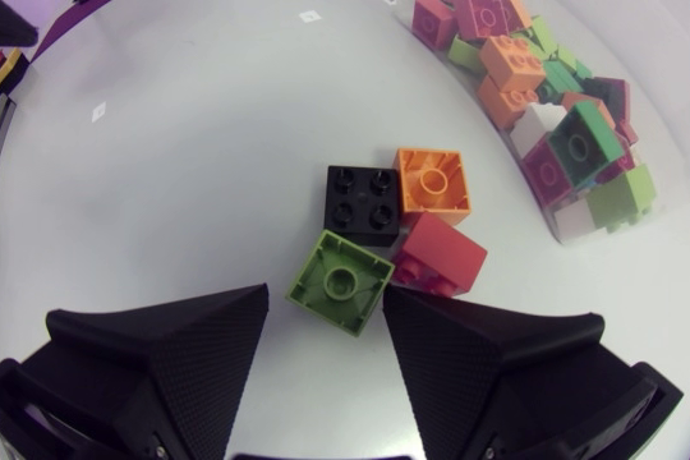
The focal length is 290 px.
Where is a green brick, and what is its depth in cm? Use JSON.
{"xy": [343, 279], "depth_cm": 11.2}
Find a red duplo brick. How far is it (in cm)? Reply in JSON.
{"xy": [438, 260], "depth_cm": 10.2}
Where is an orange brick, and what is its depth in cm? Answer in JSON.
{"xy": [504, 104], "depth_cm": 14.0}
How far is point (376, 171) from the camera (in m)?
0.12
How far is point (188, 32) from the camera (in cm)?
20.9
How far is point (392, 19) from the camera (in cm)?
20.3
